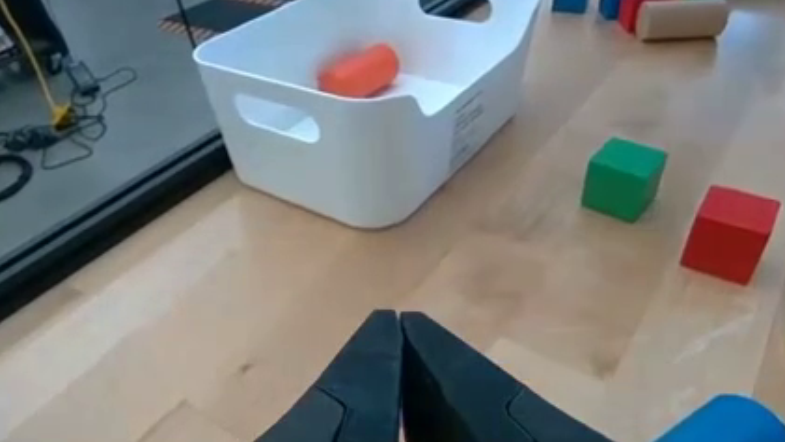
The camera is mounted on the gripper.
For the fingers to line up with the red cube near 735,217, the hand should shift 16.7 cm to the right.
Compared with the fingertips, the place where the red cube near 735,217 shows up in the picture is higher.
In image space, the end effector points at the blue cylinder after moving down.
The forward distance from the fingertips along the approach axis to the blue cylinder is 6.0 cm.
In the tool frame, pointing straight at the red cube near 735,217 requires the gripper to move down.
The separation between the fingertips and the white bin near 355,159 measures 20.1 cm.
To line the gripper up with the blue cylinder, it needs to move 11.2 cm to the right.
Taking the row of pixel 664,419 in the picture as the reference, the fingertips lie above it.
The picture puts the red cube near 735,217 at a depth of 26.9 cm.
